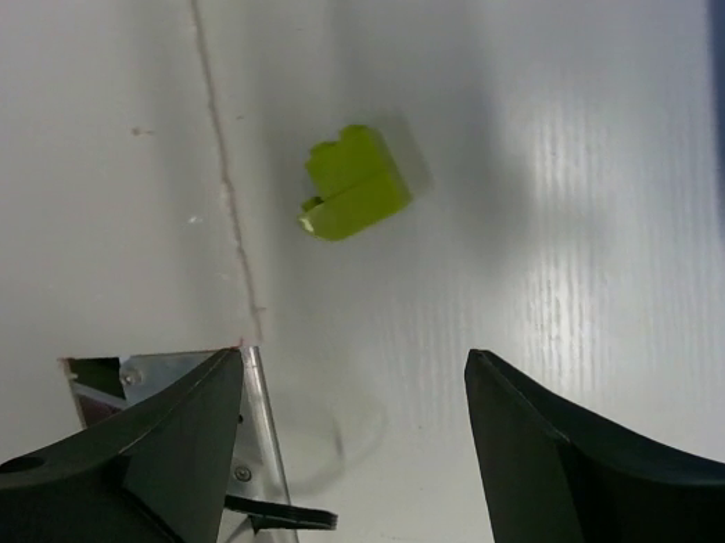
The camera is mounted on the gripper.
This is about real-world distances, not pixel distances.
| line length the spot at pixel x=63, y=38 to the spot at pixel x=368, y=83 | 16.1 cm |
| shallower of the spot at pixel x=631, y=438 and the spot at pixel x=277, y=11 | the spot at pixel x=631, y=438 |
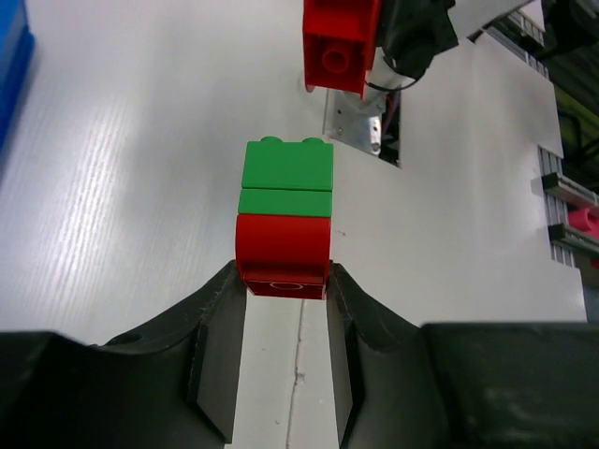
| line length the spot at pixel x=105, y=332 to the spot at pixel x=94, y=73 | 23.7 cm |
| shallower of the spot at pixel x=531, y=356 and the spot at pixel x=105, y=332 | the spot at pixel x=531, y=356 |
